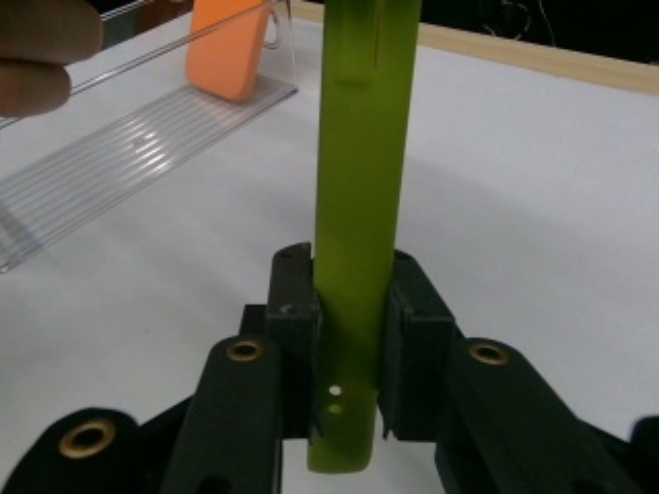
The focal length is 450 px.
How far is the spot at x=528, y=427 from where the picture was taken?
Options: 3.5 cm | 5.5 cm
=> 5.5 cm
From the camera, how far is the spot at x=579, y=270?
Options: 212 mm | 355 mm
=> 212 mm
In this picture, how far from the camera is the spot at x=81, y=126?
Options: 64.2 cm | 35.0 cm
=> 35.0 cm
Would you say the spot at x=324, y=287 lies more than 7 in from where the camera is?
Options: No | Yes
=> No
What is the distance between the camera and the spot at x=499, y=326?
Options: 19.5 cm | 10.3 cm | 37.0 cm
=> 19.5 cm
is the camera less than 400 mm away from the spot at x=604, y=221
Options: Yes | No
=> Yes
